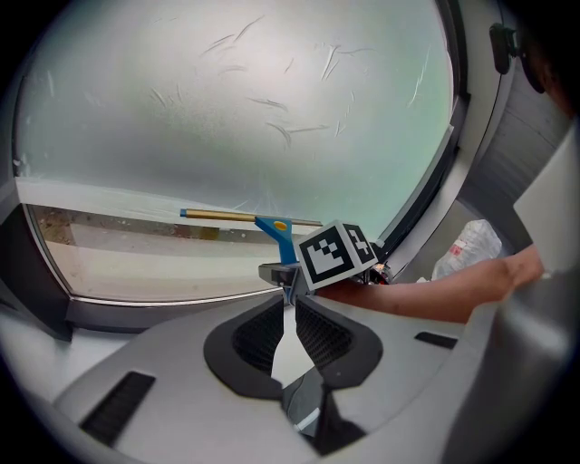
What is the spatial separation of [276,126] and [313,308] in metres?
0.24

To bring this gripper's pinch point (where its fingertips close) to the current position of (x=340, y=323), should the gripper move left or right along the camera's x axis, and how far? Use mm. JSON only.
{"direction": "right", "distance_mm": 21}

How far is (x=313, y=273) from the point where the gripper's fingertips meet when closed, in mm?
52

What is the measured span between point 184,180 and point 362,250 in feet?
0.88

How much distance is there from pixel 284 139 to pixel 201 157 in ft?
0.44

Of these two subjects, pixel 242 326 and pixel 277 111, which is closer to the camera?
pixel 242 326

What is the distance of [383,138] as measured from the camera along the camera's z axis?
314mm

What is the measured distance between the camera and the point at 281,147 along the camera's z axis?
0.706ft

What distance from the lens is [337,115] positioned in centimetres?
21.5

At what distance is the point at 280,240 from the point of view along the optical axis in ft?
0.82

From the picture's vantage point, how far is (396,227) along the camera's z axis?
0.92 metres

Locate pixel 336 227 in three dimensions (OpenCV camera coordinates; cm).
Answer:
(5.7, -0.3, 15.5)

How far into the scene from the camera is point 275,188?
0.26 metres

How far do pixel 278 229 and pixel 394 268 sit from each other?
6.730ft

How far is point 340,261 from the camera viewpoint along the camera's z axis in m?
0.14

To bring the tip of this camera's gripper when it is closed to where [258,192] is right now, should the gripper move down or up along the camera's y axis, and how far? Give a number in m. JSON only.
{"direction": "up", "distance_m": 0.126}

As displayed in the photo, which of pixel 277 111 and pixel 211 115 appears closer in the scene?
pixel 211 115

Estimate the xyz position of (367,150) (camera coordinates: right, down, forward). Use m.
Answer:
(0.220, -0.222, 0.318)

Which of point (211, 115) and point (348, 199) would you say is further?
point (348, 199)

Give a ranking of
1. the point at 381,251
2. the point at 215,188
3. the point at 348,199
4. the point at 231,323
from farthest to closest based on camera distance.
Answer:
the point at 381,251 → the point at 348,199 → the point at 215,188 → the point at 231,323

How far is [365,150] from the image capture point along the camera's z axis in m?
0.31

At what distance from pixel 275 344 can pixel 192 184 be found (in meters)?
0.23

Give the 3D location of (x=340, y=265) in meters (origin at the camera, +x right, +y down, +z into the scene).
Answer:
(0.058, 0.039, 0.143)

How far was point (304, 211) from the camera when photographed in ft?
1.15

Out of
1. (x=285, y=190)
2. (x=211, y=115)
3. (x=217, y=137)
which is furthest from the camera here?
(x=285, y=190)

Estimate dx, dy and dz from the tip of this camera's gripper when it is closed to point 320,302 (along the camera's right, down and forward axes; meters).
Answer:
(0.015, -0.002, -0.019)

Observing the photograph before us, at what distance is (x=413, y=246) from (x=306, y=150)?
2.06 meters
